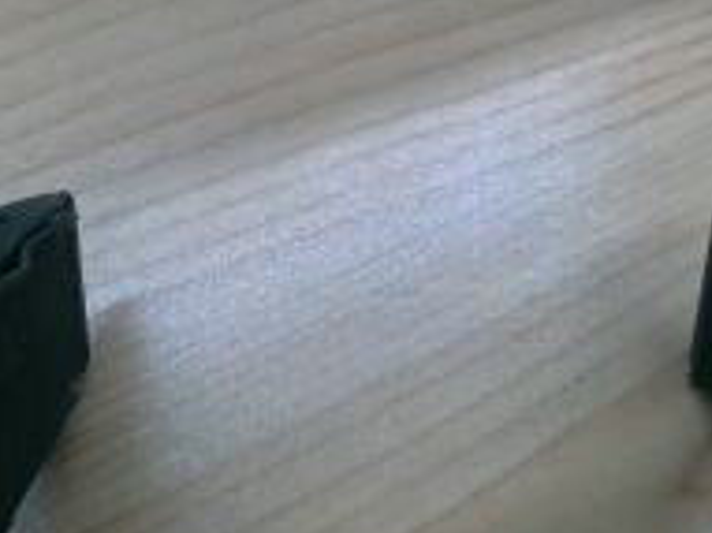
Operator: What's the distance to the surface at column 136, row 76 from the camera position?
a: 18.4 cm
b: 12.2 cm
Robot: b
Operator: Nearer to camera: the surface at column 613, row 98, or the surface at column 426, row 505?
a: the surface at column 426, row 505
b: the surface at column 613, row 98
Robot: a
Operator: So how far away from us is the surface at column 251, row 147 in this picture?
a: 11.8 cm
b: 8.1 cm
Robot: a
